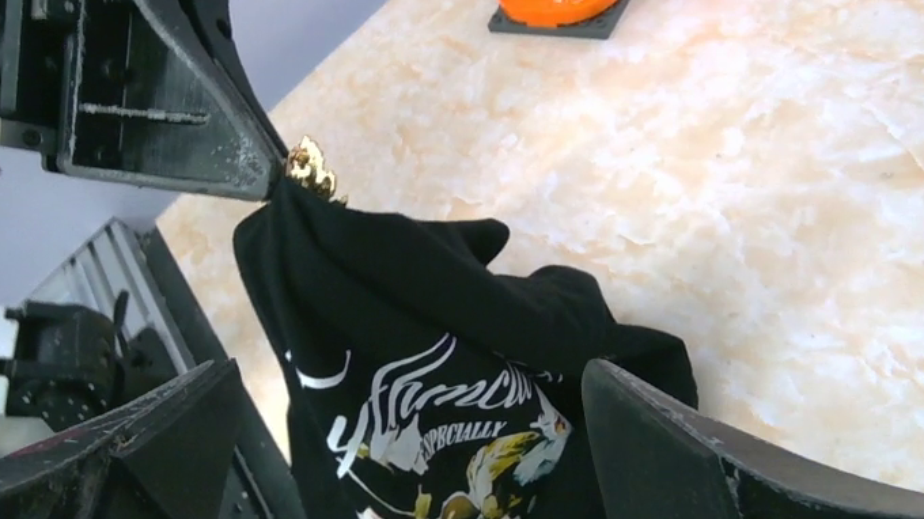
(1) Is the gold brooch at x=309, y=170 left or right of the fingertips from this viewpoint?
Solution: Left.
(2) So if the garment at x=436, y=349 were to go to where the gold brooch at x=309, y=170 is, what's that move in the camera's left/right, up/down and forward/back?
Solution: Left by 4.0 centimeters, up by 5.9 centimeters, back by 4.0 centimeters.
